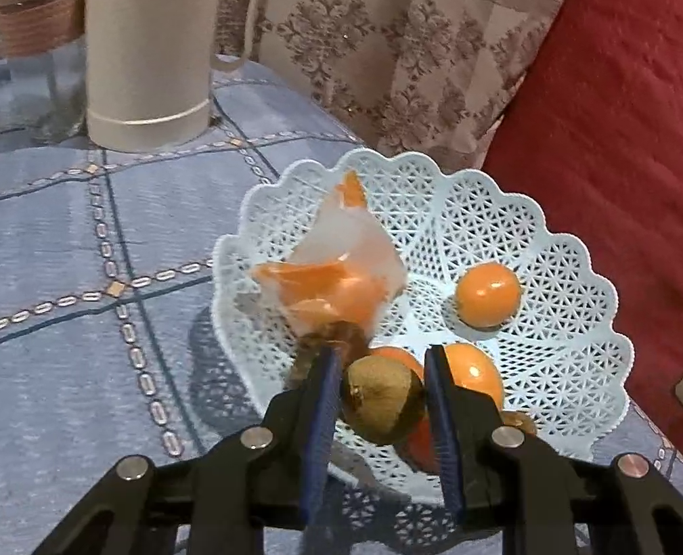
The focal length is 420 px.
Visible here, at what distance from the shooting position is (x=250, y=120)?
1.231ft

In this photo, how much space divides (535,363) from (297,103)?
0.355 metres

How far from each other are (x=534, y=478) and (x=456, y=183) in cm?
23.1

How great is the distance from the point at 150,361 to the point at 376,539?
5.33 inches

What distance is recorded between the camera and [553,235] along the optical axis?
0.244m

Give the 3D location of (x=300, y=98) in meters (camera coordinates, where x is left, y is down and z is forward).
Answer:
(0.049, -0.201, 0.441)

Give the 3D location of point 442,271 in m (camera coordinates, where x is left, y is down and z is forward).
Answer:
(-0.067, -0.004, 0.271)

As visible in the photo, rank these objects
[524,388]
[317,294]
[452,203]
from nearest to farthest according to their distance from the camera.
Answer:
1. [317,294]
2. [524,388]
3. [452,203]

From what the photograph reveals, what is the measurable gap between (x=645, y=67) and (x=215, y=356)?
0.975 m

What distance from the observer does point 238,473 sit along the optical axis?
72 mm

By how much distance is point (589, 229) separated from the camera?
2.728 feet

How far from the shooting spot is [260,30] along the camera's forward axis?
1.719 ft

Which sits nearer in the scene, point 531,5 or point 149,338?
point 149,338

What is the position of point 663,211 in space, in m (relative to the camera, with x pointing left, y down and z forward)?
(-0.675, -0.130, 0.679)

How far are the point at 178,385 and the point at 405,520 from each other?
0.401 ft

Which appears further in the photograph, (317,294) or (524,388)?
(524,388)

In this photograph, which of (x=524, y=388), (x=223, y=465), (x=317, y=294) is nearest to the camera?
(x=223, y=465)

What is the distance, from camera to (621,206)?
0.759 m

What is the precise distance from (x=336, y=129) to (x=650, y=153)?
0.723 metres

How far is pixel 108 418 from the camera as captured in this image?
0.544 ft

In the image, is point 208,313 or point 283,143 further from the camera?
point 283,143

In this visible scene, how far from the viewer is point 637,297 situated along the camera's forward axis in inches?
29.68

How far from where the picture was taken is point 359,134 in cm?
77.2
